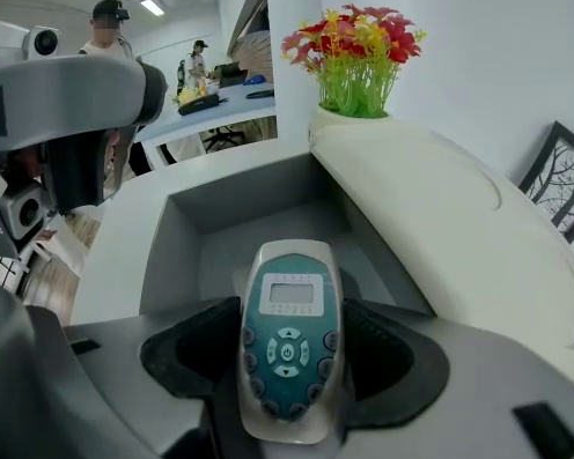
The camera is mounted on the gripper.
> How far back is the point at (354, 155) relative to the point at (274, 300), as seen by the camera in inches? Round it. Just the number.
1
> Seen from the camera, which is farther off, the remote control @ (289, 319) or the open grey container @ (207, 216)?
open grey container
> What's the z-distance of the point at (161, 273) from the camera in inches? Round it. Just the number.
4
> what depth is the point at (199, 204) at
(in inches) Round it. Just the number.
5
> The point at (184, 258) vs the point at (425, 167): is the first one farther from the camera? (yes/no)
Yes.
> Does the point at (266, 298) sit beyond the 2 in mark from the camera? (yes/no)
Yes.
